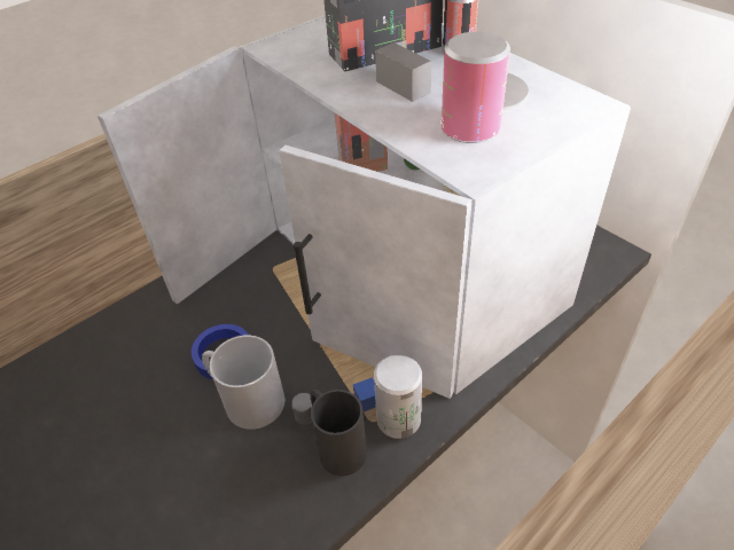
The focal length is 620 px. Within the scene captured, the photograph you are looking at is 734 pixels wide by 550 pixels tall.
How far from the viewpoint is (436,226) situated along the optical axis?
0.719 m

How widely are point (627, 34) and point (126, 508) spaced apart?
1064mm

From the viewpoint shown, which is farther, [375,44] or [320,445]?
[375,44]

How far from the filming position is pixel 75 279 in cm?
125.5

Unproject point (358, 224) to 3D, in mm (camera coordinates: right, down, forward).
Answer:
(-11, -65, 784)

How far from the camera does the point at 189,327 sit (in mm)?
1076

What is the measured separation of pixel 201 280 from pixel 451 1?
635 mm

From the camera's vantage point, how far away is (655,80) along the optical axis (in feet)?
3.383

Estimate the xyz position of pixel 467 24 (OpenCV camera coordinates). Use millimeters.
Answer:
(141, -353, 872)

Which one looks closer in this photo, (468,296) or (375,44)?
(468,296)

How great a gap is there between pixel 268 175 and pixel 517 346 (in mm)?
540

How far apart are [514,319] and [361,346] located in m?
0.239

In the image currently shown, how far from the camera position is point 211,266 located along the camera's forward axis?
1138 millimetres

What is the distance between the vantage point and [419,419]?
899 mm

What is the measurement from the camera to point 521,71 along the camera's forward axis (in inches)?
34.45

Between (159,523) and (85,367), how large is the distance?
1.059ft

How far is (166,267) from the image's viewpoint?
105.2 cm

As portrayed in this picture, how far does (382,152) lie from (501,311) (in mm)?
328

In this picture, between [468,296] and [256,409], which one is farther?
[256,409]

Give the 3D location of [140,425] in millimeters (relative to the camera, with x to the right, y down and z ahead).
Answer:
(-345, 230, 944)

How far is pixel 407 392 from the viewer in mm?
822
